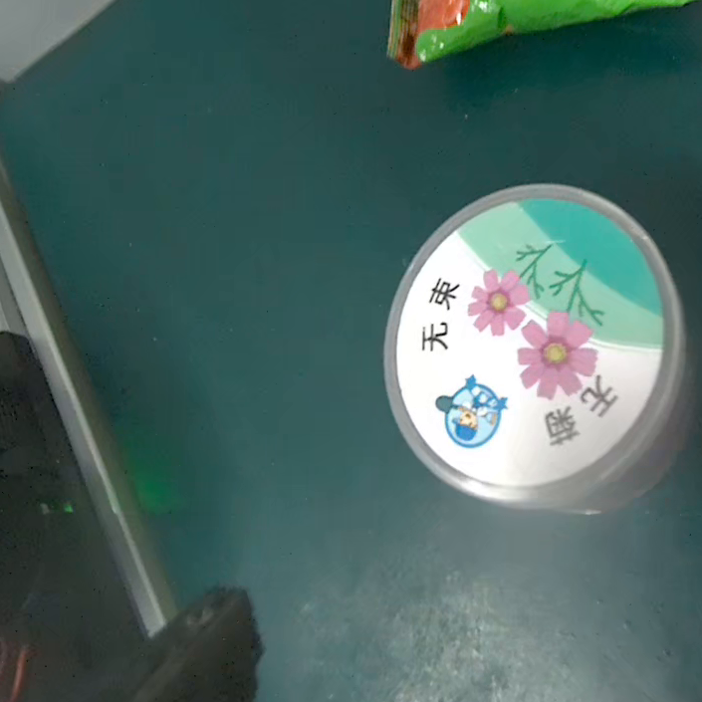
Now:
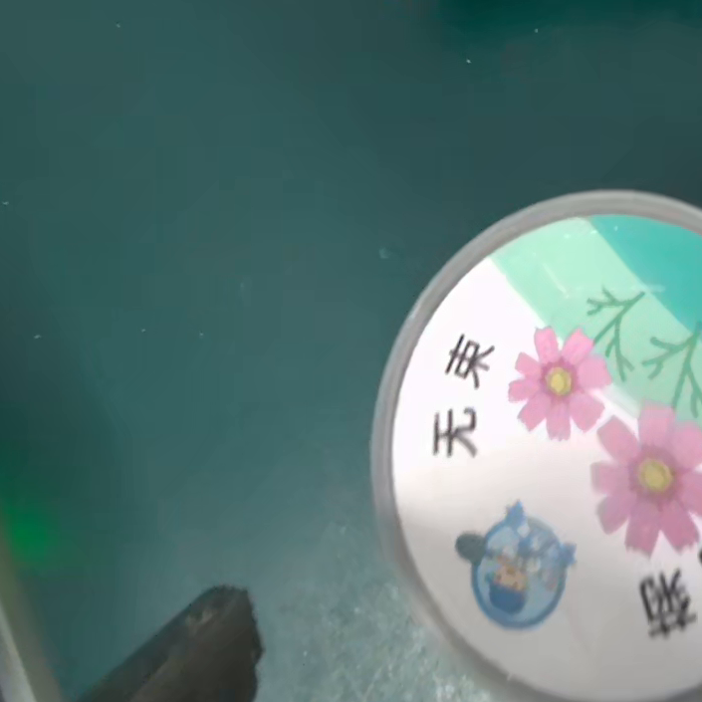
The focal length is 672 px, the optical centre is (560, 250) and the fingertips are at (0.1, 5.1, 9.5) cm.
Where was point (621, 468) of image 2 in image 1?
[535, 350]
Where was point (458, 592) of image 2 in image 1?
[436, 430]
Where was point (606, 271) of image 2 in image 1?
[528, 233]
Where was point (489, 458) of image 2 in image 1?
[455, 350]
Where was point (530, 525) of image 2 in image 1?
[479, 388]
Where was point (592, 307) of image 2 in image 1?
[520, 255]
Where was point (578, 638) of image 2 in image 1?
[508, 451]
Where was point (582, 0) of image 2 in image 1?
[548, 65]
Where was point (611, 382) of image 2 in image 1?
[530, 300]
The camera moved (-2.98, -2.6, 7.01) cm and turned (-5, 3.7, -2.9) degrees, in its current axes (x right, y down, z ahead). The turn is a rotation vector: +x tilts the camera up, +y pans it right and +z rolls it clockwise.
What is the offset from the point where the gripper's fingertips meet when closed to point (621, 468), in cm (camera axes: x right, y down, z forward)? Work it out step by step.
Same point in image 1: (535, 350)
Lens distortion: small
Corrected for the turn = (535, 350) rotated by (5, -3.7, 2.9) degrees = (488, 289)
Disparity in y = 289 - 468 = -179 px
Pixels from centre = 289 - 250 = 39 px
Depth = (focal length * move down - pixels from centre * move ahead) / disparity = (672 * (-2.6) - 39 * 7.01) / (-179) = (-1747.2 - 273.39) / (-179) = -2020.59 / (-179) = 11.3 cm
Right of the camera ≈ 1.0 cm
Down from the camera ≈ 3.4 cm
Offset = (right, down, depth) - fingertips = (1.0, 3.4, 11.3) - (0.1, 5.1, 9.5) = (0.9, -1.7, 1.8) cm
Would closing now pinch that exact spot? no
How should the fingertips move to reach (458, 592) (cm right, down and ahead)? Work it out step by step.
Same point in image 1: (436, 430)
Lens distortion: small
Corrected for the turn = (436, 430) rotated by (5, -3.7, 2.9) degrees = (386, 363)
Disparity in y = 363 - 592 = -229 px
Pixels from centre = 363 - 250 = 113 px
Depth = (focal length * move down - pixels from centre * move ahead) / disparity = (672 * (-2.6) - 113 * 7.01) / (-229) = (-1747.2 - 792.13) / (-229) = -2539.33 / (-229) = 11.1 cm
Right of the camera ≈ -1.7 cm
Down from the camera ≈ 5.3 cm
Offset = (right, down, depth) - fingertips = (-1.7, 5.3, 11.1) - (0.1, 5.1, 9.5) = (-1.8, 0.2, 1.6) cm
Would closing now pinch that exact spot? maybe
